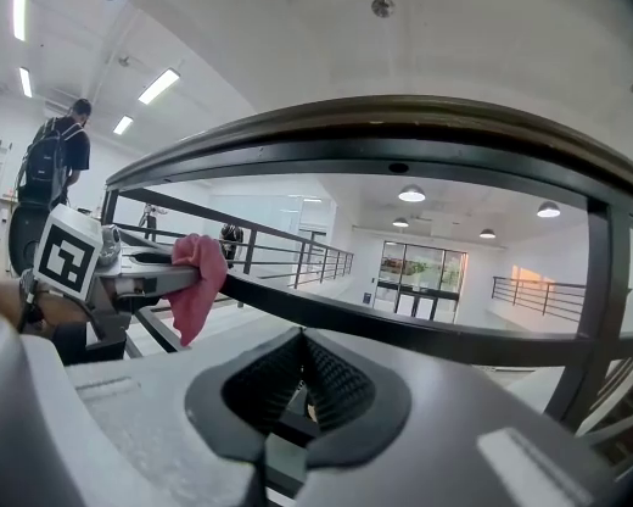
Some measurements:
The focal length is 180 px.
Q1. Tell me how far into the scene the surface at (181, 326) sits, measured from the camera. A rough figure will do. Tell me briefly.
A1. The estimated depth of the surface at (181, 326) from the camera is 8in.

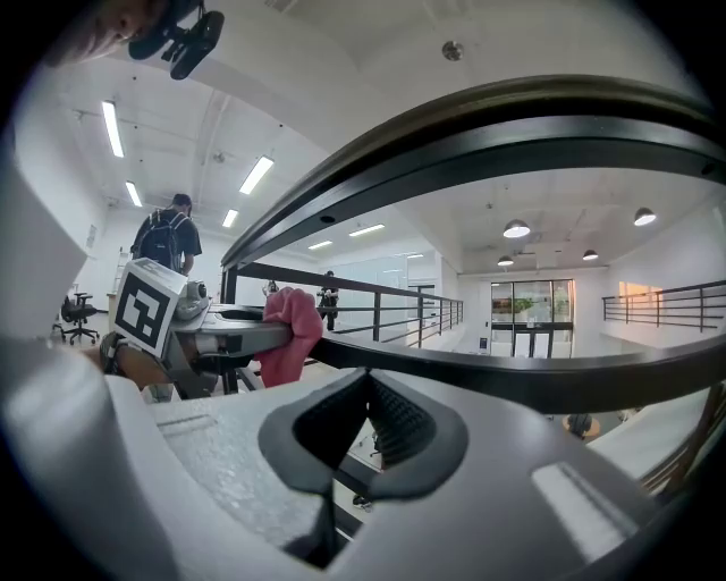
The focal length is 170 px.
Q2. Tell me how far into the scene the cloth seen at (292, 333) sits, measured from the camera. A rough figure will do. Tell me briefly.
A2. The estimated depth of the cloth seen at (292, 333) from the camera is 8in.

